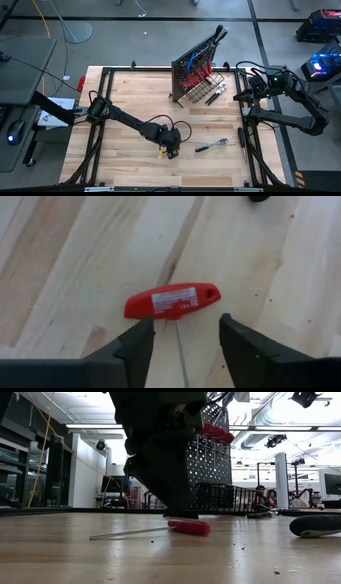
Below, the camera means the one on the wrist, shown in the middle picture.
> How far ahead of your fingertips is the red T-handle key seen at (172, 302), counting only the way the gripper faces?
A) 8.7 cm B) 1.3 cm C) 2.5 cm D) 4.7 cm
C
